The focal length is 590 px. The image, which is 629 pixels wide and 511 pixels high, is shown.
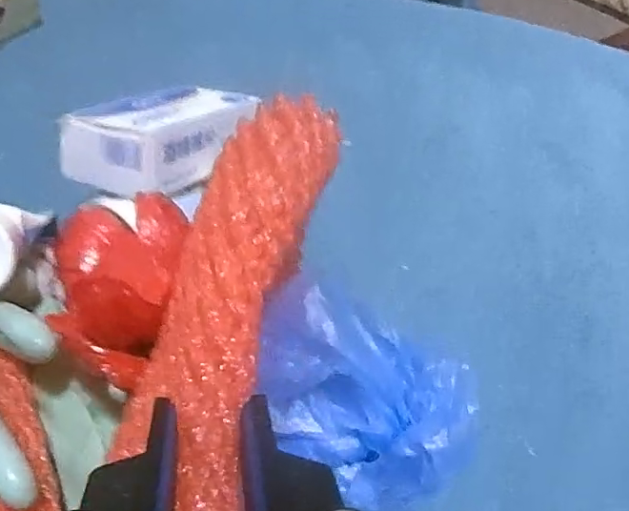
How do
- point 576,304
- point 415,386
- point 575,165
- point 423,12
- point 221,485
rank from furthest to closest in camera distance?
point 423,12, point 575,165, point 576,304, point 415,386, point 221,485

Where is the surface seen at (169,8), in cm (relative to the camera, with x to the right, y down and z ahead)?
(-12.7, -23.0, 49.7)

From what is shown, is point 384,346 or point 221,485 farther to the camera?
point 384,346

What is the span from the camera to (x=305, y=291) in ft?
0.565

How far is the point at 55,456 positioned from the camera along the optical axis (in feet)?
0.571

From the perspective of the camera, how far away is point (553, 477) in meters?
0.188

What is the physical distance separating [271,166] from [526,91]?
26.4cm

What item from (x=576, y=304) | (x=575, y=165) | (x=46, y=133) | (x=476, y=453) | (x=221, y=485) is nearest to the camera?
(x=221, y=485)

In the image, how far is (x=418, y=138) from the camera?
0.330 meters

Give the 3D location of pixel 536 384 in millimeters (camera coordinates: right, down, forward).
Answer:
(89, 49, 216)

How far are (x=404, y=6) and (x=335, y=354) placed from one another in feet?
1.178

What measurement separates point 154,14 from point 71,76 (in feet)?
0.371

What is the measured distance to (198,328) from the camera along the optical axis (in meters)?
0.136

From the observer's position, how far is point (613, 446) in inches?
7.65

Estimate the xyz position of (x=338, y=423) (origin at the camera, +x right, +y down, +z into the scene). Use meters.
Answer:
(0.008, 0.048, 0.163)

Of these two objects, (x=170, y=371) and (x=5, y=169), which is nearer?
(x=170, y=371)

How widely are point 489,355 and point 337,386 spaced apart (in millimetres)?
90

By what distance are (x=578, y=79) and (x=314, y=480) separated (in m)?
0.369

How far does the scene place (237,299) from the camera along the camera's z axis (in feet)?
0.466

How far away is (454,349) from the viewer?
0.229m

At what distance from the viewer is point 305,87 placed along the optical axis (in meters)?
0.375

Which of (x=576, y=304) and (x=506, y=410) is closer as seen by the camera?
(x=506, y=410)

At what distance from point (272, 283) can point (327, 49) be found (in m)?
0.305
